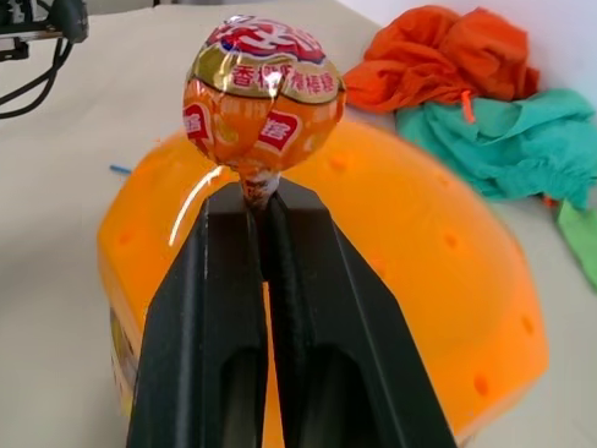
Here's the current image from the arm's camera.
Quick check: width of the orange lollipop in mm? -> 25 mm.
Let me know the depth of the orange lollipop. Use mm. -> 74 mm.
